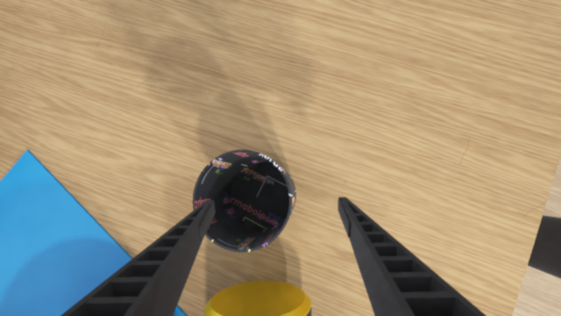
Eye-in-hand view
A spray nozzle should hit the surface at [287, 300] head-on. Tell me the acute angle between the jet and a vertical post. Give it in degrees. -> 90
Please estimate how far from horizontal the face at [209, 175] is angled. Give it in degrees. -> 89
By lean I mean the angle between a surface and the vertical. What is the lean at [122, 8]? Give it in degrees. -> 90
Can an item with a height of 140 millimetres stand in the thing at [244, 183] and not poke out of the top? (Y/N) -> N.
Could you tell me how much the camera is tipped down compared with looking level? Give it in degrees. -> 82
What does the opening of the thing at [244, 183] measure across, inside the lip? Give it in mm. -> 57
